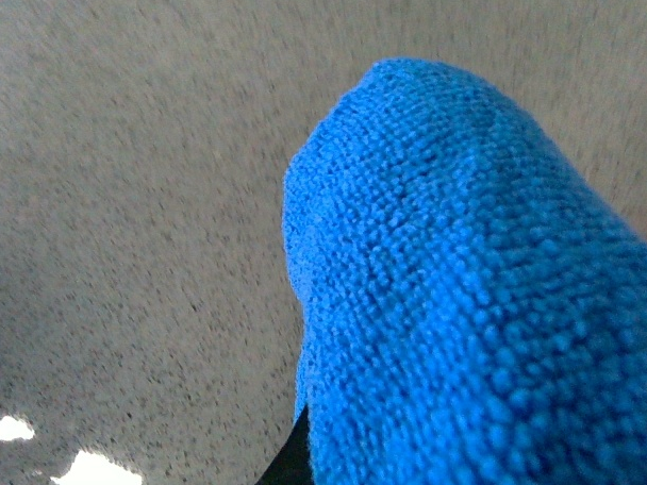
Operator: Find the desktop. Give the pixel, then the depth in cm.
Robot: (121, 203), 28.4 cm
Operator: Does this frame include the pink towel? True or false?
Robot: False.
